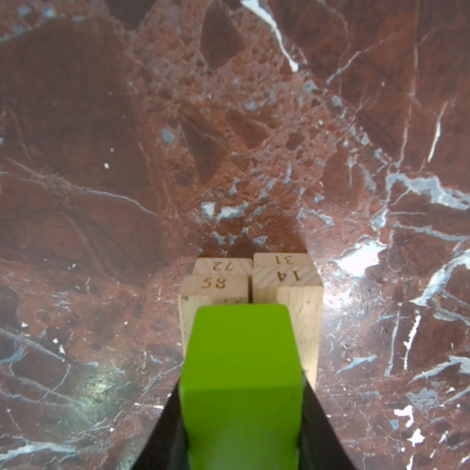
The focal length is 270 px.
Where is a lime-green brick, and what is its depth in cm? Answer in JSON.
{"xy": [241, 380], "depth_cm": 6.4}
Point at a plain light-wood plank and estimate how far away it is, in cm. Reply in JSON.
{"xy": [290, 286], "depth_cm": 9.1}
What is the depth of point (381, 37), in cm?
9.2
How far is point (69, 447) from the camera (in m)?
0.157
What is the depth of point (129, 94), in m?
0.096
